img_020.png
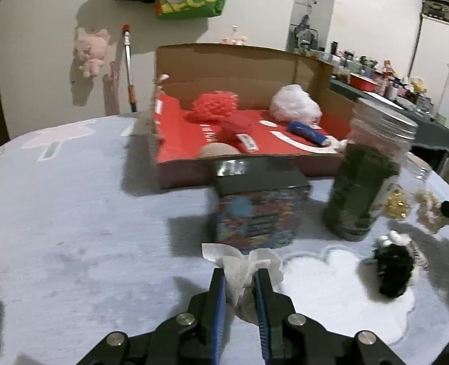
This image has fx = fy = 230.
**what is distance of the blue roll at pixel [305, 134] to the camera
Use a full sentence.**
The distance between the lens and the blue roll at pixel [305, 134] is 37.7 centimetres.

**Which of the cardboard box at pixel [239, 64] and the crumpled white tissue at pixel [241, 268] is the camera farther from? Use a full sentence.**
Between the cardboard box at pixel [239, 64] and the crumpled white tissue at pixel [241, 268], the greater distance from the camera belongs to the cardboard box.

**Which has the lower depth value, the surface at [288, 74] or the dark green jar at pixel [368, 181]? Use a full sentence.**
Comparing the surface at [288, 74] with the dark green jar at pixel [368, 181], the nearer to the camera is the dark green jar at pixel [368, 181].

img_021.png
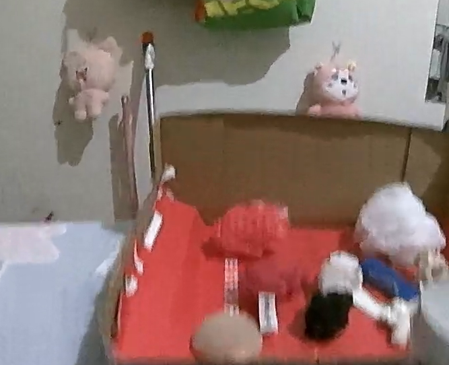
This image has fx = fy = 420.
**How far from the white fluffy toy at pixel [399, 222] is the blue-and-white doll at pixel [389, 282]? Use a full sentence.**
The blue-and-white doll at pixel [389, 282] and the white fluffy toy at pixel [399, 222] sit about 7.5 centimetres from each other.

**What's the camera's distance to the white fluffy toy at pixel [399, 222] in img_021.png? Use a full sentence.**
In camera coordinates, the white fluffy toy at pixel [399, 222] in img_021.png has a depth of 39.9 centimetres.

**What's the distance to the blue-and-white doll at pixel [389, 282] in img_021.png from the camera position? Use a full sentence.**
The image puts the blue-and-white doll at pixel [389, 282] in img_021.png at a depth of 35.1 centimetres.

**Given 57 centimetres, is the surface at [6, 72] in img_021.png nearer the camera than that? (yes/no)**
No.

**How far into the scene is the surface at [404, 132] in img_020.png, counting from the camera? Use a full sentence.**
The camera is separated from the surface at [404, 132] in img_020.png by 13.6 centimetres.

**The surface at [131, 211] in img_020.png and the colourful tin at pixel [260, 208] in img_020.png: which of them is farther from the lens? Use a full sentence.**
Of the surface at [131, 211] in img_020.png and the colourful tin at pixel [260, 208] in img_020.png, the more distant from the viewpoint is the surface at [131, 211] in img_020.png.

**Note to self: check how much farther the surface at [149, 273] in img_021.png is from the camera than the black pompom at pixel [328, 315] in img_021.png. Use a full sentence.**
Subtracting the depth of the black pompom at pixel [328, 315] in img_021.png from that of the surface at [149, 273] in img_021.png gives 5.4 centimetres.

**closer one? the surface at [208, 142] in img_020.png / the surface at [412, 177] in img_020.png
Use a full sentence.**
Of the surface at [412, 177] in img_020.png and the surface at [208, 142] in img_020.png, the one nearer the lens is the surface at [412, 177] in img_020.png.

